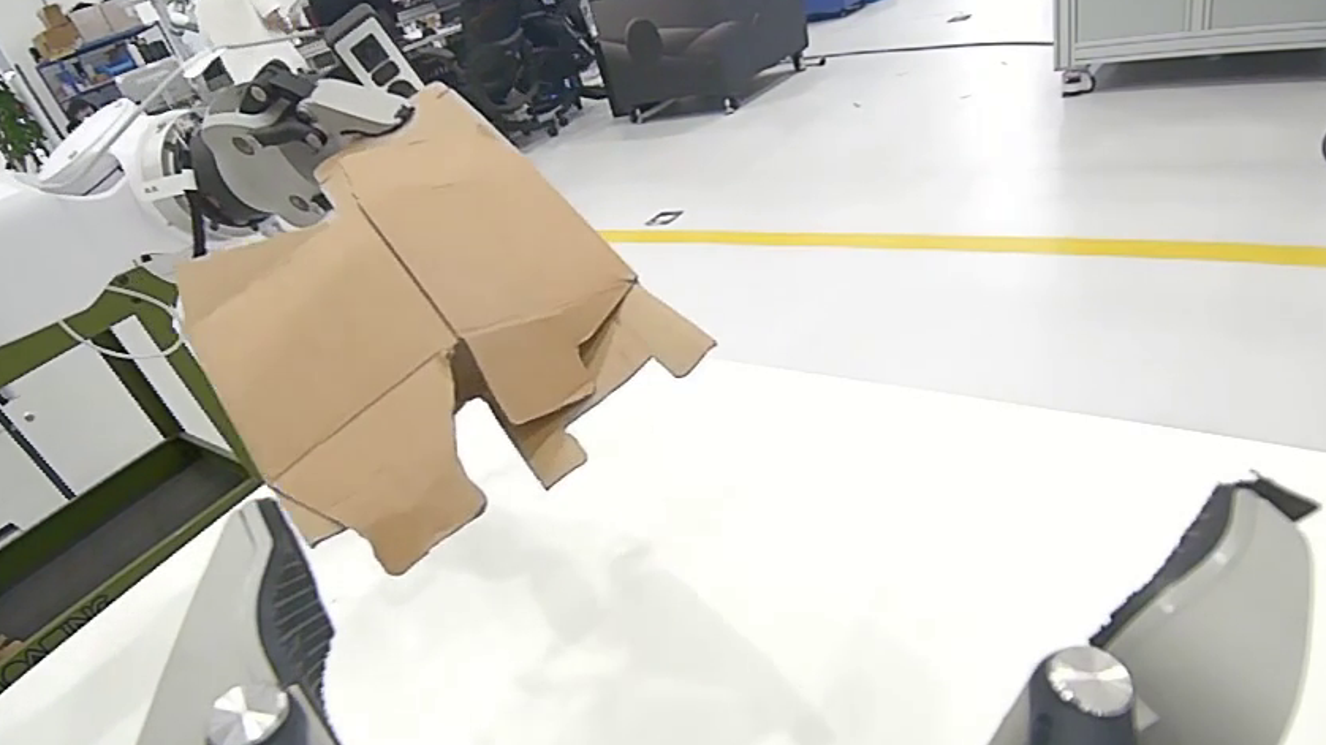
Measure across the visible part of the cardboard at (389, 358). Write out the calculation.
True size ≈ 15.9 cm
Edges: (253, 459), (581, 218)
Size in the image = sqrt((581 - 253)^2 + (459 - 218)^2) = 407 px
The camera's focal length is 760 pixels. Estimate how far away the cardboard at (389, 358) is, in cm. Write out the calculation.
Depth = focal length * true size / size in the image = 760 * 15.9 / 407 = 29.7 cm
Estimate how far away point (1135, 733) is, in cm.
7.1
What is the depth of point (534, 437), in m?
0.294
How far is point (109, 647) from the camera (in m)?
0.596
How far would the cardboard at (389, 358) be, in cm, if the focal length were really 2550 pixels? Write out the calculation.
Depth = focal length * true size / size in the image = 2550 * 15.9 / 407 = 99.6 cm
